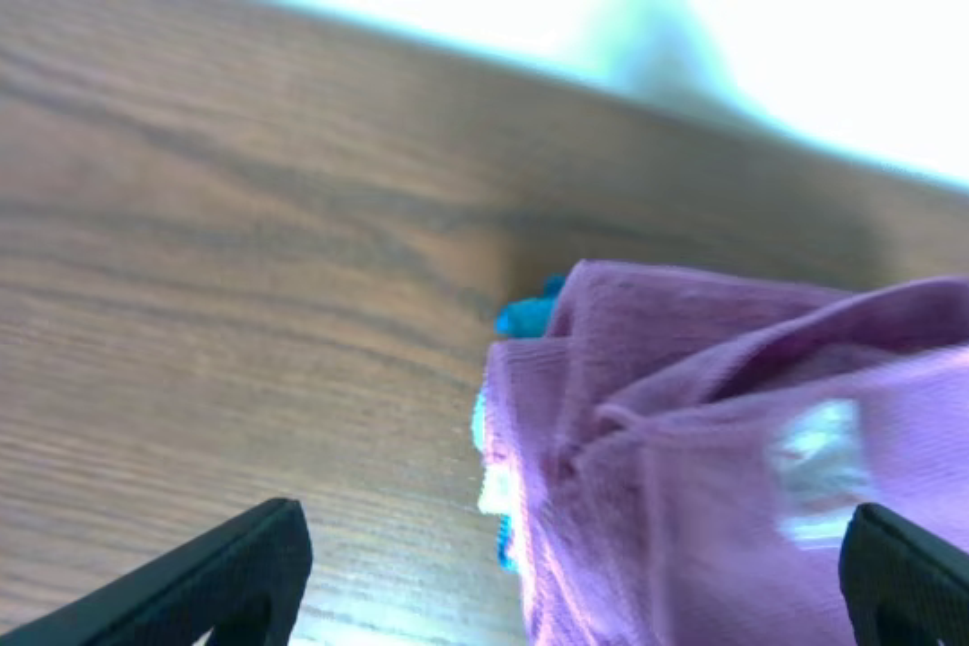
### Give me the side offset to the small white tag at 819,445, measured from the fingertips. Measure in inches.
2.5 inches to the right

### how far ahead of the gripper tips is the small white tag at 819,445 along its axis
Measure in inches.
1.8 inches

